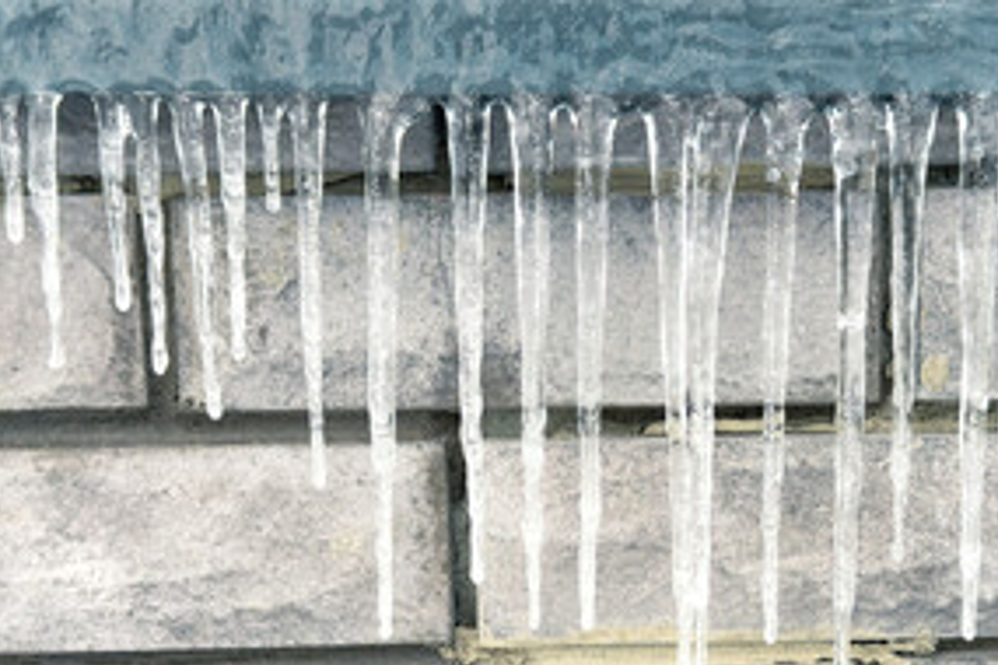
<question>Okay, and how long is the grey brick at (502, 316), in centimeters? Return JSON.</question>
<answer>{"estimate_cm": 25.4}</answer>
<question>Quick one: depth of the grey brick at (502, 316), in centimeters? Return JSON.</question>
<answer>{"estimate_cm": 80.8}</answer>
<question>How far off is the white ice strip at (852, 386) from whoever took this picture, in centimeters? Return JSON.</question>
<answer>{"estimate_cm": 80.9}</answer>
